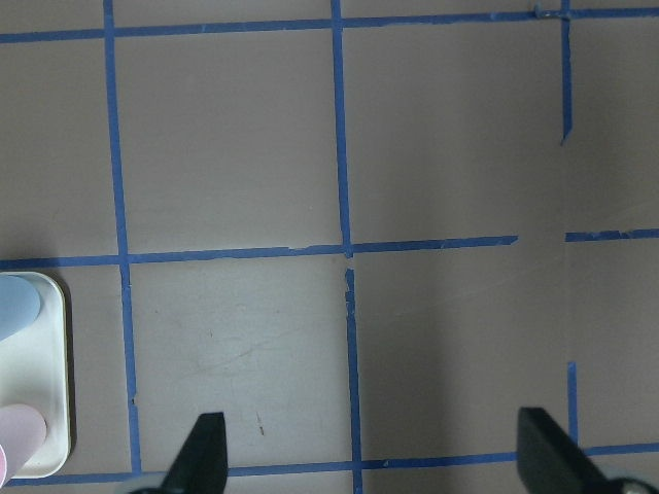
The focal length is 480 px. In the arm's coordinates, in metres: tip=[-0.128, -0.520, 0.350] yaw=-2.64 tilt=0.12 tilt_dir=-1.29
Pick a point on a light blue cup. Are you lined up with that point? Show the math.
Light blue cup: at (15, 307)
Where the gripper would land: (338, 302)
Gap right in the picture ≈ -0.313 m
Gap up in the picture ≈ 0.006 m
Picture right, in the arm's axes = (cos(yaw), sin(yaw)) = (cos(-2.64), sin(-2.64)) = (-0.877, -0.481)
Picture up, in the arm's axes = (-sin(yaw), cos(yaw)) = (0.481, -0.877)
Move = gap right × picture right + gap up × picture up = -0.313 × (-0.877, -0.481) + 0.006 × (0.481, -0.877) = (0.277, 0.145) m
New position = tip + move = (-0.128, -0.520) + (0.277, 0.145) = (0.149, -0.375) m
Distance to move = √(0.277² + 0.145²) = 0.313 m
Lined up (within 0.02 m)? 0.313 ≥ 0.02, so no
